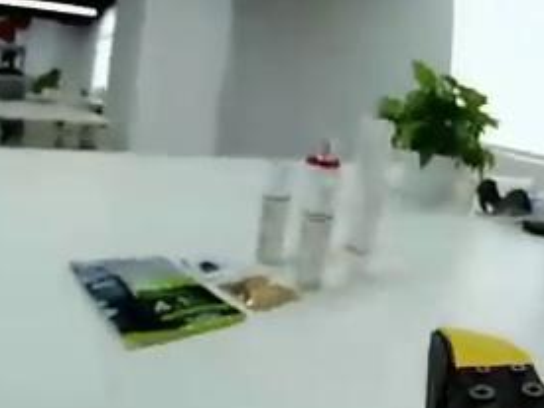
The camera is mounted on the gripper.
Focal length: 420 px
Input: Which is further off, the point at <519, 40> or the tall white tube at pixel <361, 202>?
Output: the point at <519, 40>
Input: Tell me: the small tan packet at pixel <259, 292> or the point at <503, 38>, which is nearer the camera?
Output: the small tan packet at pixel <259, 292>
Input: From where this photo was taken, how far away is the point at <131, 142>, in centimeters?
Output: 282.1cm
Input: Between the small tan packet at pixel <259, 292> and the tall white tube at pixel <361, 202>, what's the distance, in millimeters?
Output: 168mm
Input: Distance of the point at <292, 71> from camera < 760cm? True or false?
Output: true
